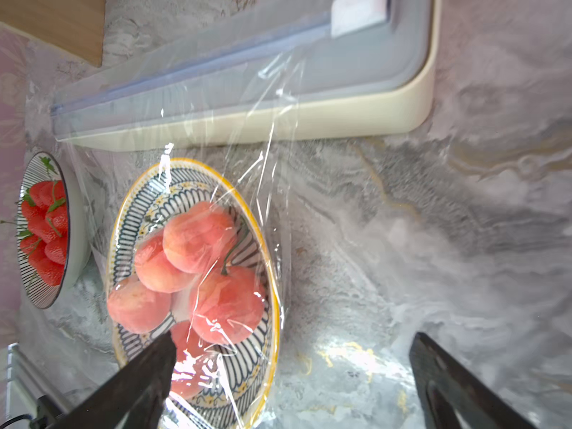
Tell me if the spot at pixel (x=446, y=384) is nearer to the camera than 50 mm.
A) Yes
B) No
B) No

Tell me if the spot at pixel (x=494, y=91) is nearer to the camera than 80 mm.
A) Yes
B) No
B) No

Tell me if the spot at pixel (x=383, y=161) is nearer to the camera than 300 mm.
A) No
B) Yes
B) Yes

Tell me if the spot at pixel (x=27, y=129) is nearer to the camera than 980 mm.
A) No
B) Yes
B) Yes

Tell me if the spot at pixel (x=205, y=312) is nearer to the camera than 300 mm.
A) Yes
B) No
A) Yes

Tell me if the spot at pixel (x=361, y=286) is nearer to the camera than 80 mm.
A) Yes
B) No
B) No

Measure how far the spot at pixel (x=446, y=384) and the spot at pixel (x=27, y=129) are from each other.
A) 1248 mm
B) 749 mm
B) 749 mm

